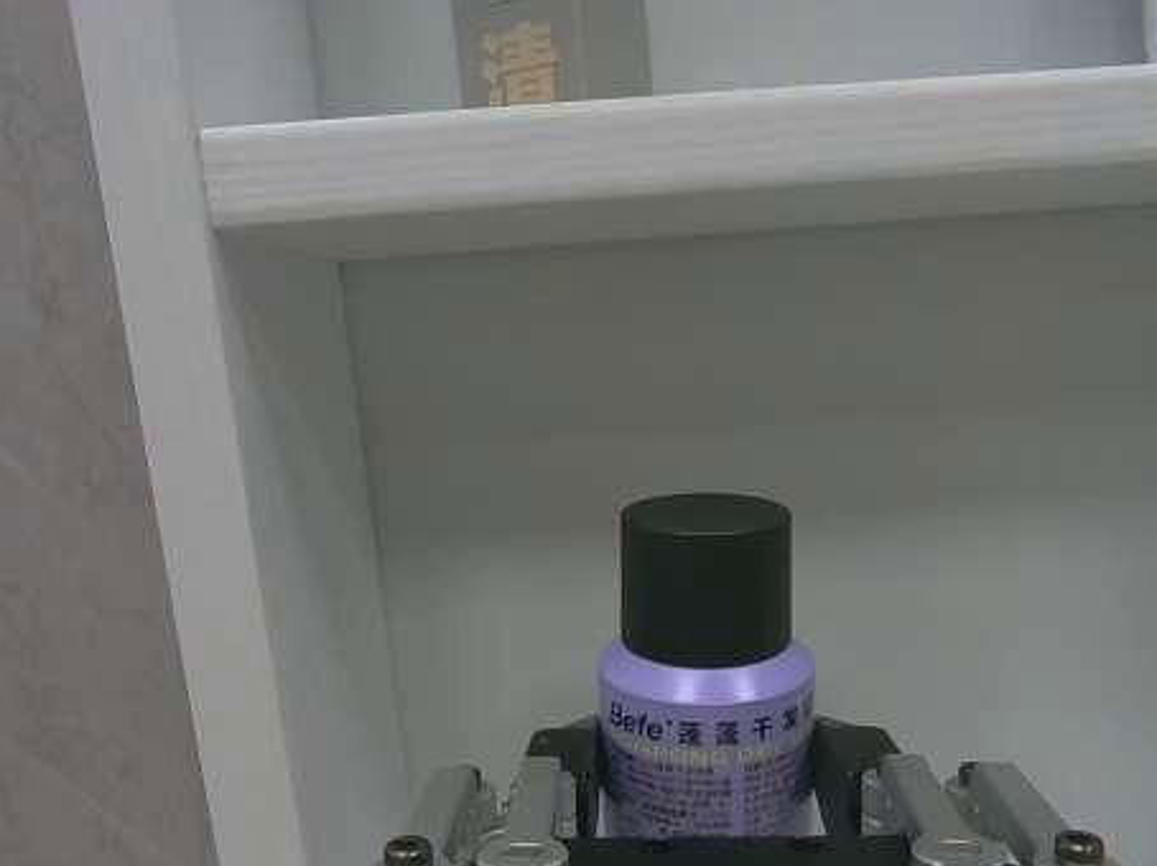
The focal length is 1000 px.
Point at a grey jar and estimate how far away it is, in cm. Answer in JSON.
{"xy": [546, 21], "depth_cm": 20.5}
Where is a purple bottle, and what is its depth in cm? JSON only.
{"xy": [704, 658], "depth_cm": 19.4}
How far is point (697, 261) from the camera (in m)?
0.272
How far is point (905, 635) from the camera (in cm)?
29.5
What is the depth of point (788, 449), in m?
0.283
